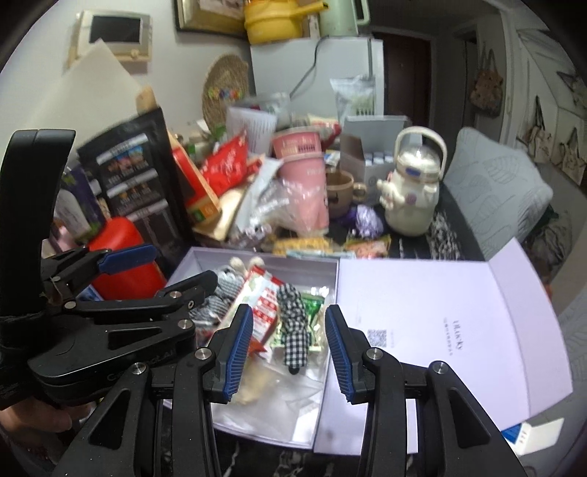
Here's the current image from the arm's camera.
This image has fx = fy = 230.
the checked scrunchie seen at (295, 326)-the long red sachet seen at (264, 304) closer to camera - The checked scrunchie.
width across the checked scrunchie seen at (295, 326) - 0.03 m.
point-to-point distance the checked scrunchie seen at (295, 326)–the long red sachet seen at (264, 304) - 0.06 m.
